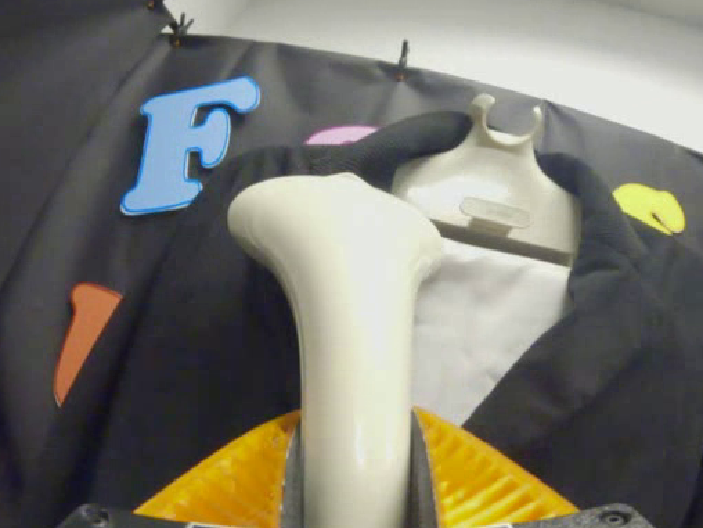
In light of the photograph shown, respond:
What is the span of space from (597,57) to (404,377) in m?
1.44

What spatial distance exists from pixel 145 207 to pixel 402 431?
0.72 m

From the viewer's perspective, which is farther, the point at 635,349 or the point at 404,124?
the point at 404,124

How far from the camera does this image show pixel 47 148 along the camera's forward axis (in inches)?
25.84

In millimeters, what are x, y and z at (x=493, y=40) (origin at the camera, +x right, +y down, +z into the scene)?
(450, -806, 1200)

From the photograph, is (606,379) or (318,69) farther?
(318,69)

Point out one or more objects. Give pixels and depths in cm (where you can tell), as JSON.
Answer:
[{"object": "dark jacket", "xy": [615, 351], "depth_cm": 18.7}, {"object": "steamer", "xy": [354, 391], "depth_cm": 11.6}, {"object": "pale hanger", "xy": [489, 191]}]

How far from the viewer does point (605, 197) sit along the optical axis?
250mm

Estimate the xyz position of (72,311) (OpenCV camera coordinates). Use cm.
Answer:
(-48.1, 10.3, 65.9)

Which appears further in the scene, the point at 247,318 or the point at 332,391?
the point at 247,318

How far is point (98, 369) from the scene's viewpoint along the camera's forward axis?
0.652 feet

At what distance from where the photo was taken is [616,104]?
993mm

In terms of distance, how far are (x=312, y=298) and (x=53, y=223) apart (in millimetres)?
752

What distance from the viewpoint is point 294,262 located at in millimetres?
139

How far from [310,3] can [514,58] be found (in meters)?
0.93

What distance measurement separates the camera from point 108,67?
744 millimetres

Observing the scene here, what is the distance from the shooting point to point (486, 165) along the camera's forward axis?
0.28m

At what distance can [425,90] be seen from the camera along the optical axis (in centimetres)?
86.3
